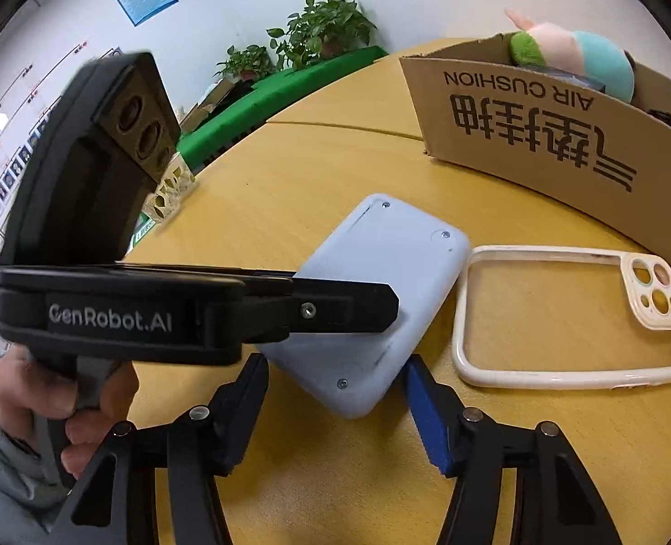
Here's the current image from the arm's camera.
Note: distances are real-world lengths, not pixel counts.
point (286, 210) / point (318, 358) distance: 15.2 centimeters.
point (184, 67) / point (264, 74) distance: 62.9 centimeters.
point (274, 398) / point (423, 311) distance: 9.2 centimeters.
